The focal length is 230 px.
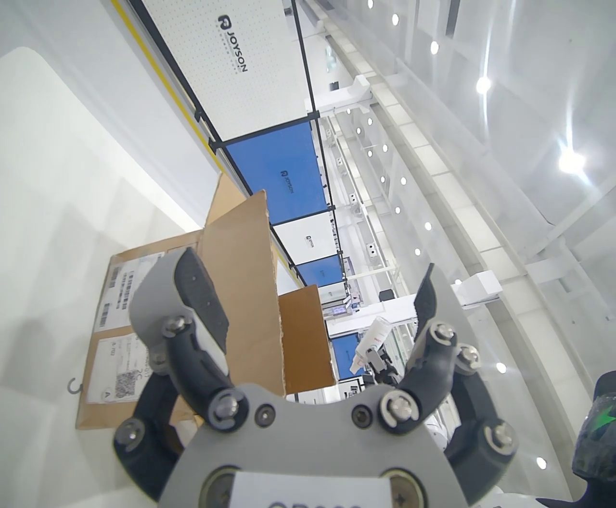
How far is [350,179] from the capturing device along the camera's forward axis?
7.486 m

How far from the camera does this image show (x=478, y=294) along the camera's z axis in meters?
4.442

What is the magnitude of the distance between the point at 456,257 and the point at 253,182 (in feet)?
15.629

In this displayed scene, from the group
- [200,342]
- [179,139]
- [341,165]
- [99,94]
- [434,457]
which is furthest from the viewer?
[341,165]

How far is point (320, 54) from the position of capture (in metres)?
7.371

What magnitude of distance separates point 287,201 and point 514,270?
4721 millimetres

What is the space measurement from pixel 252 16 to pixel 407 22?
19.808ft

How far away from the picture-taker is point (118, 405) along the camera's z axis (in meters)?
0.248

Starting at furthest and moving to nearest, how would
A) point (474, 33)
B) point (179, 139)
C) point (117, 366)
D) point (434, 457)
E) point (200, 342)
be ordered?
point (474, 33), point (179, 139), point (117, 366), point (200, 342), point (434, 457)

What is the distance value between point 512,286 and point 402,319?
2221mm

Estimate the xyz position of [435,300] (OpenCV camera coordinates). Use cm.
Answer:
(5.3, 2.0, 9.8)

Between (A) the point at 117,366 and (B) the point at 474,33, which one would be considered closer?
(A) the point at 117,366

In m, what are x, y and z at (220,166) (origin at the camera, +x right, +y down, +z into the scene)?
(-1.005, -0.963, 2.466)

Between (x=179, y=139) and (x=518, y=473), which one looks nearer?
(x=179, y=139)

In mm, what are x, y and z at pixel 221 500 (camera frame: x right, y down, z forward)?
(-20, 54, 46)

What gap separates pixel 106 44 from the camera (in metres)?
1.190

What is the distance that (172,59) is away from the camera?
67.87 inches

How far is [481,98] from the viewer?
4.293 meters

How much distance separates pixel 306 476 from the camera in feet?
0.154

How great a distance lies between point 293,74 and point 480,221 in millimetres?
4906

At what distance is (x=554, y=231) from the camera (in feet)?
12.060

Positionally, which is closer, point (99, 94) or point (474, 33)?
point (99, 94)

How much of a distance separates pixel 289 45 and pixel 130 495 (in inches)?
99.50
